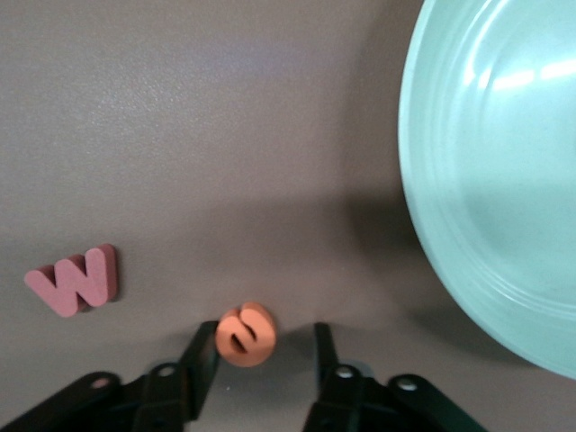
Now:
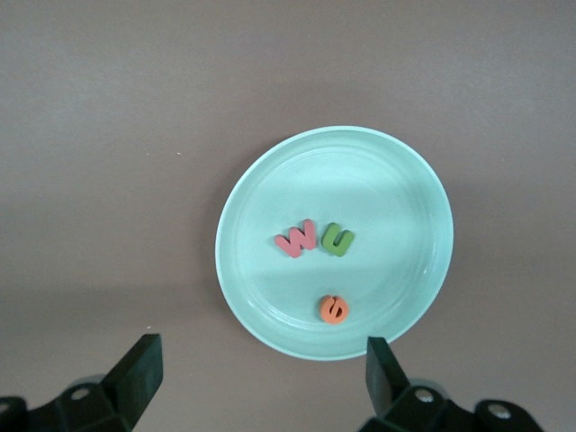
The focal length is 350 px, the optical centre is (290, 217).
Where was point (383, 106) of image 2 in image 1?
out of view
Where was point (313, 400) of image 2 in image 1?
out of view
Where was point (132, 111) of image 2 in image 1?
out of view
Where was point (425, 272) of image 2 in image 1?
out of view
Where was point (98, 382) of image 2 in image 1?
on the gripper
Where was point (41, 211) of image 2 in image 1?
[38, 104]
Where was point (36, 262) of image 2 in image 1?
[35, 209]
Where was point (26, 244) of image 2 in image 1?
[16, 174]
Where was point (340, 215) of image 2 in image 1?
out of view
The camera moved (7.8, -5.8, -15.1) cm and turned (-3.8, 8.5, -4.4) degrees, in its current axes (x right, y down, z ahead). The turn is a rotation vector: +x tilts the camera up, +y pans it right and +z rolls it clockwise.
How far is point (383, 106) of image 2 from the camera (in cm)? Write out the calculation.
Same point in image 1: out of view, so can't triangulate
Depth by eye ≈ 29.0 cm
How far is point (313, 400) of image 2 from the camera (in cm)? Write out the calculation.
Same point in image 1: out of view, so can't triangulate
Depth by eye ≈ 34.2 cm
